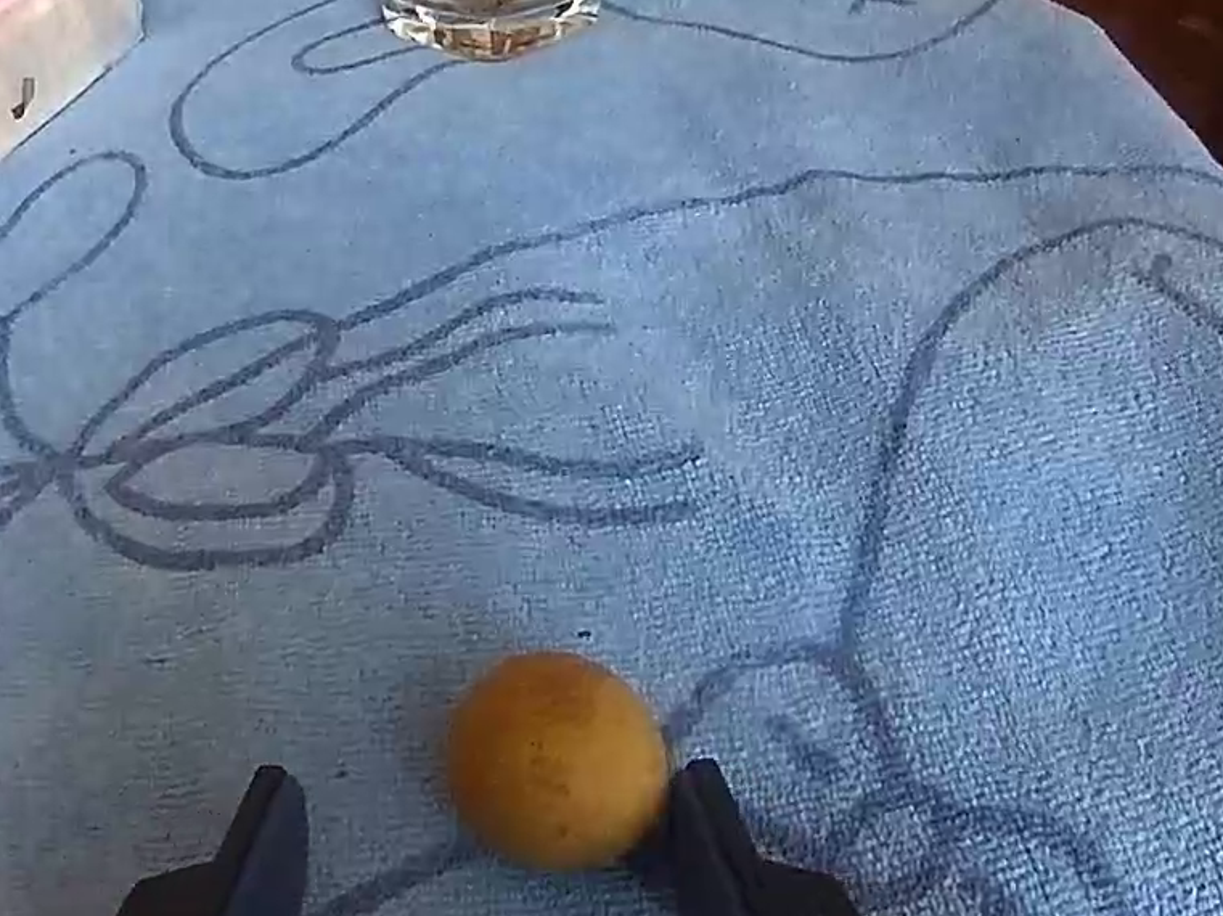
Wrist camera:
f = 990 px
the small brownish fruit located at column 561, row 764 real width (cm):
2.6
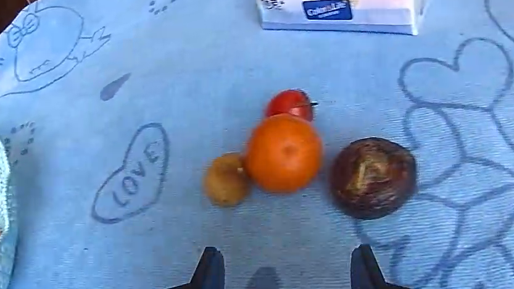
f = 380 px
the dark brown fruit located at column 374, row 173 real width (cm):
3.9
